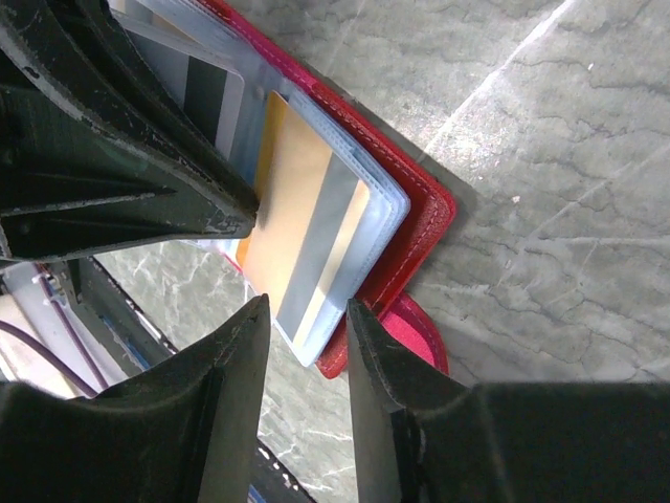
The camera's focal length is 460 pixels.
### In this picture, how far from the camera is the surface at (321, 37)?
5.2 inches

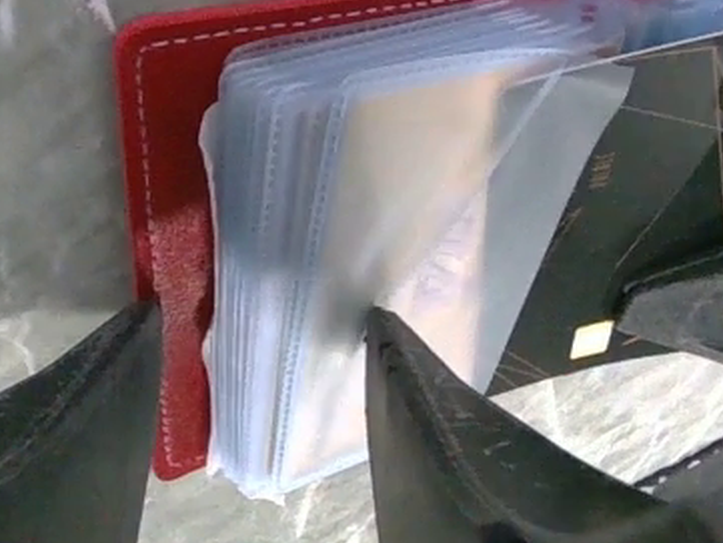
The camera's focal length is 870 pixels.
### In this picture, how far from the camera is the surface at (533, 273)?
6.5 inches

